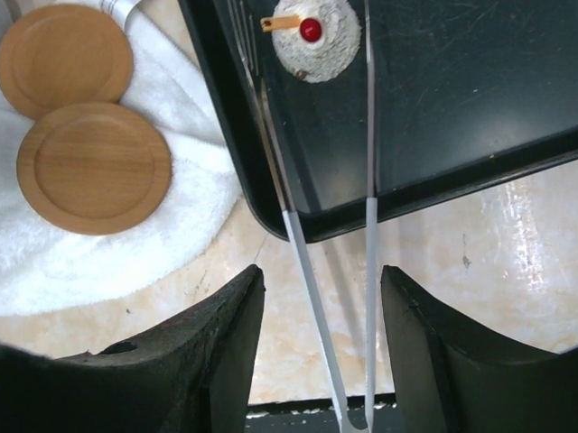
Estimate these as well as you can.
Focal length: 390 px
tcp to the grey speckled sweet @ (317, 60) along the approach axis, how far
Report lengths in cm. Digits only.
16.0
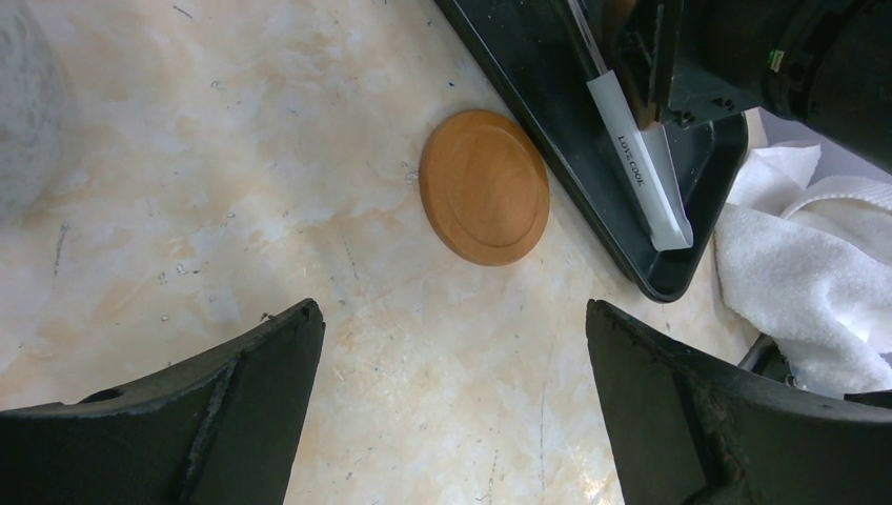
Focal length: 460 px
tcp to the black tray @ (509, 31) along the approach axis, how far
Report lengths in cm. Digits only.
21.3
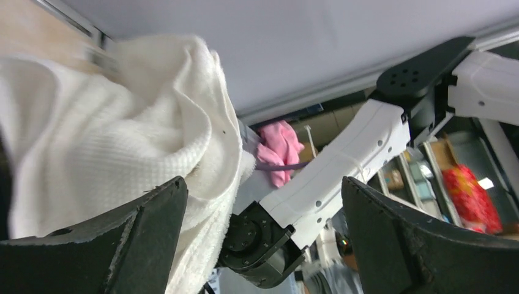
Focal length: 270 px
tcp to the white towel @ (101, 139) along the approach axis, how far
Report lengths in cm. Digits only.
4.4
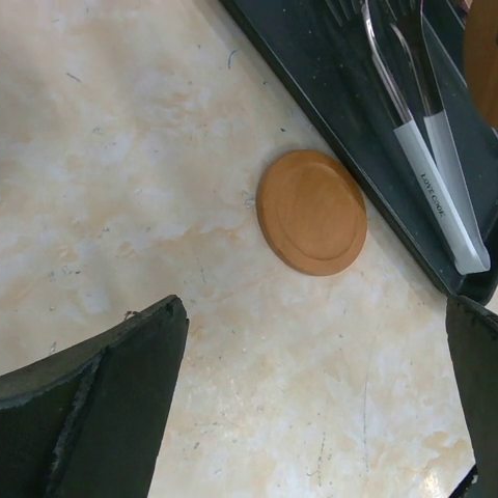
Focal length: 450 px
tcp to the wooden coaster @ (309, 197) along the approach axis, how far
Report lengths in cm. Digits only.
14.8
